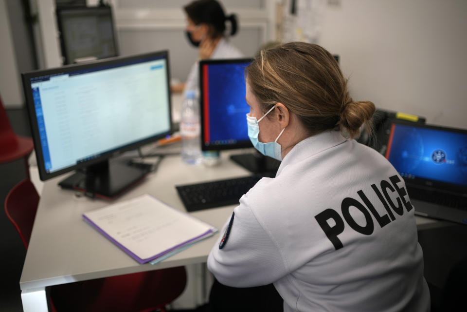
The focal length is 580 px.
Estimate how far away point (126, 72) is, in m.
1.855
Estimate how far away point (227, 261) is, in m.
1.409
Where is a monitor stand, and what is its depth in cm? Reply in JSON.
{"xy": [106, 178], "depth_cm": 189.3}
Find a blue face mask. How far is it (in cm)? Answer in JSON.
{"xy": [260, 146], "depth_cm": 155.2}
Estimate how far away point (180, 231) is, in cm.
164.1
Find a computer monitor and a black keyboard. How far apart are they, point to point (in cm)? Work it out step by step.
Computer monitor: at (98, 118), depth ~ 181.3 cm
Black keyboard: at (216, 192), depth ~ 183.3 cm
Gap across the image ~ 43.4 cm
Depth gap = 183.3 - 181.3 = 2.0 cm
Distance = sqrt(gap across the image**2 + depth gap**2) = sqrt(43.4**2 + 2.0**2) = 43.4 cm
